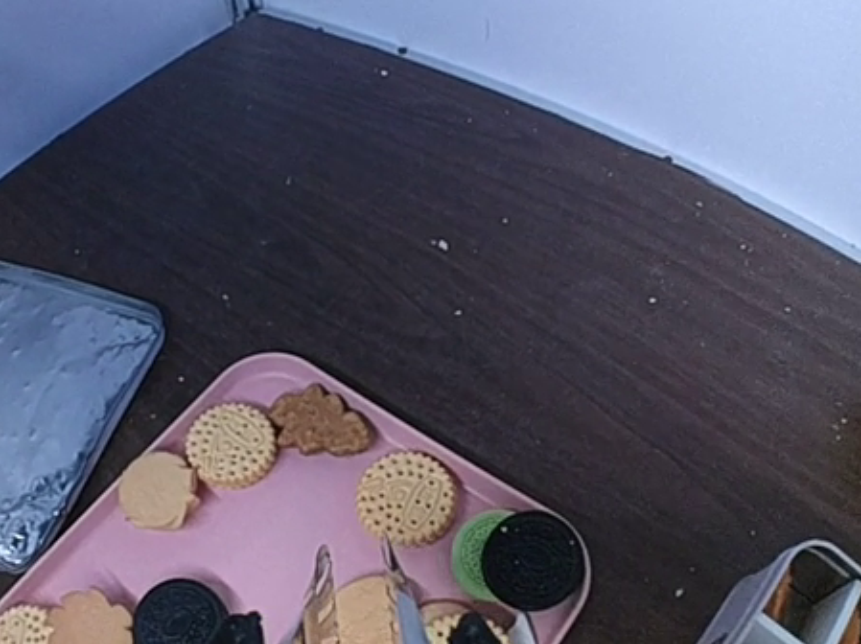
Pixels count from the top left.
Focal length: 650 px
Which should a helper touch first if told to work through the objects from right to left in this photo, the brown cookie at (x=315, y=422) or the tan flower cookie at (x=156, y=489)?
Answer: The brown cookie
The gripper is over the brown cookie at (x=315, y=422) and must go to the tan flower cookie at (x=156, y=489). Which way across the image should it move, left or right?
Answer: Left
